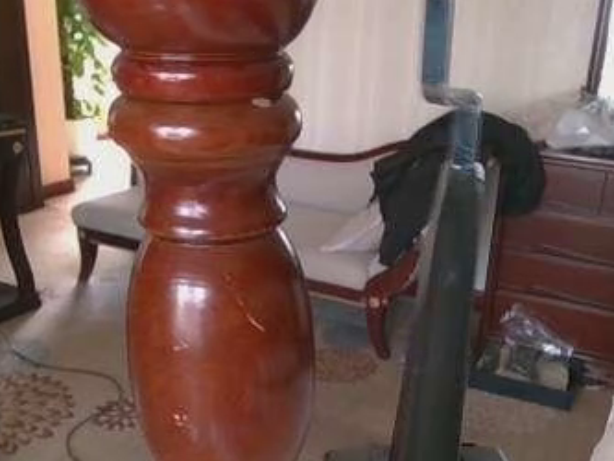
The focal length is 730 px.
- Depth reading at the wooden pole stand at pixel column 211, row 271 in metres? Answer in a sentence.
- It's about 0.29 m away.
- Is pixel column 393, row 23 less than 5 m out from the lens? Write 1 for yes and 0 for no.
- 1
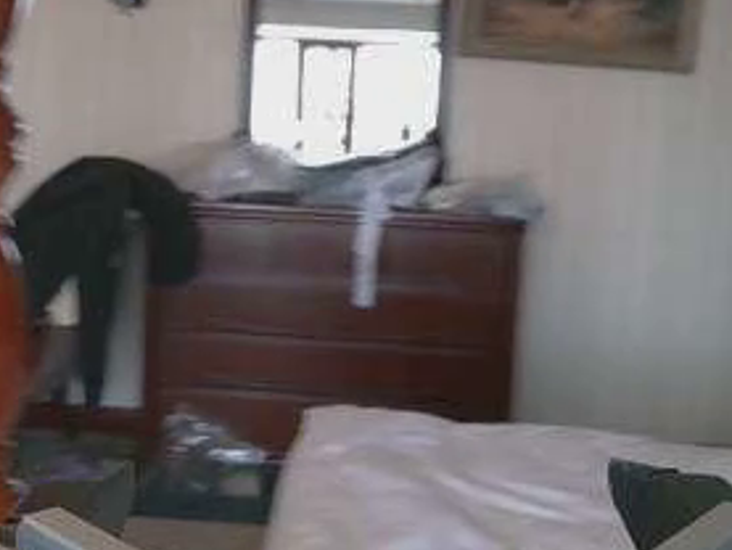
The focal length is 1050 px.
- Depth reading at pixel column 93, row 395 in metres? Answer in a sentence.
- It's about 2.93 m away.
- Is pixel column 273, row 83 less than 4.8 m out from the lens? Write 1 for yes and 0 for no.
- 1
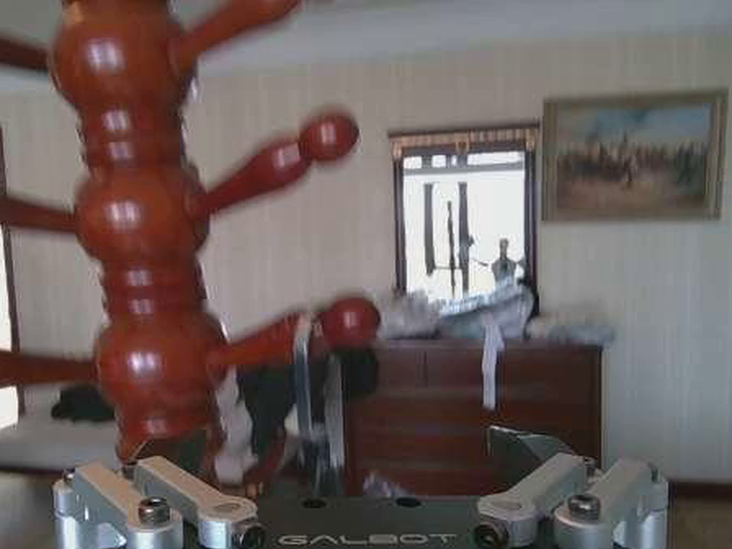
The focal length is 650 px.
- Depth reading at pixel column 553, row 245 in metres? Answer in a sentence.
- It's about 3.36 m away.
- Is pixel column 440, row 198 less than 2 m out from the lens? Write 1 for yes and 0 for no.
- 0
